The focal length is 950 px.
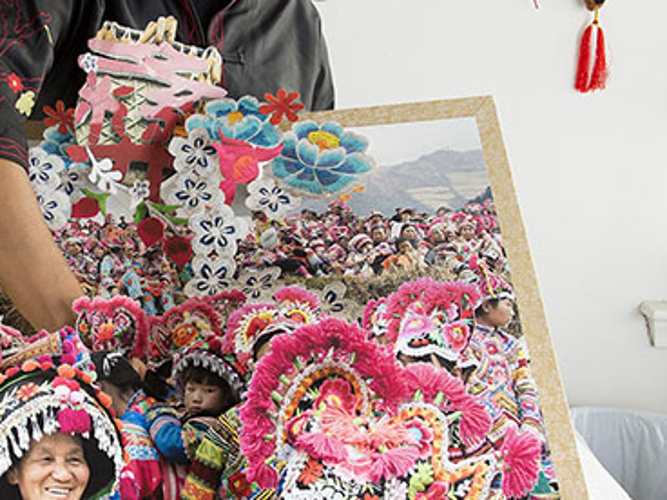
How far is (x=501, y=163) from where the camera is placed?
3.55 feet

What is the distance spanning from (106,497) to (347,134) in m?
0.48

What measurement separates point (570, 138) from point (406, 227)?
822 millimetres

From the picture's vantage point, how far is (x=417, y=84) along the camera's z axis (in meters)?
1.70

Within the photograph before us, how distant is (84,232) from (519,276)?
470 mm

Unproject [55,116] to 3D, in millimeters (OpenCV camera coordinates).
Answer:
(-311, -150, 1029)

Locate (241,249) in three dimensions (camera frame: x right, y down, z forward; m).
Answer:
(-0.10, 0.00, 1.04)

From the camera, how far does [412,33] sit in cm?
167

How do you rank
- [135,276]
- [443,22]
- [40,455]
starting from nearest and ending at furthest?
[40,455] < [135,276] < [443,22]

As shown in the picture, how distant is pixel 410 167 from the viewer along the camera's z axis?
1074 mm

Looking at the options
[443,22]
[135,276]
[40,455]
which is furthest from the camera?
[443,22]

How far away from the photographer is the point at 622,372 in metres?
1.94

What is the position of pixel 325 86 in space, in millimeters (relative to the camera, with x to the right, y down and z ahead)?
(-13, -230, 1339)

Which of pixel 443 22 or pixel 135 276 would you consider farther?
pixel 443 22

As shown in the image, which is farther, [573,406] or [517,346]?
[573,406]

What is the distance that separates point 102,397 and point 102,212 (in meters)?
0.26

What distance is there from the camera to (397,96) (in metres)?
1.71

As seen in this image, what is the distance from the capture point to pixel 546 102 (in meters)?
1.76

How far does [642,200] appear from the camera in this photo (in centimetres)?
185

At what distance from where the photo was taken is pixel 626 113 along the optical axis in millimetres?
1794

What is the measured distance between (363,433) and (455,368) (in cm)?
18

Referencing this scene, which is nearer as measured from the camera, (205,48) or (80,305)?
(80,305)

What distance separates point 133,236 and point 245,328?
182 mm
